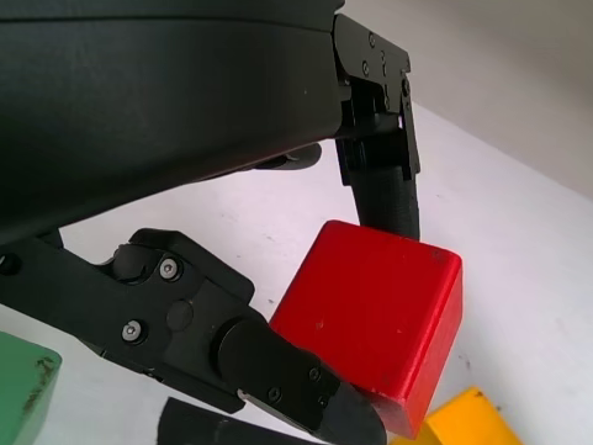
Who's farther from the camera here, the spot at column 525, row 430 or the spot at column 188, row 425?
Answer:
spot at column 525, row 430
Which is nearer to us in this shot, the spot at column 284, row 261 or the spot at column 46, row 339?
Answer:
spot at column 46, row 339
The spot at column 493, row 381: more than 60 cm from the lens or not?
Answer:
no
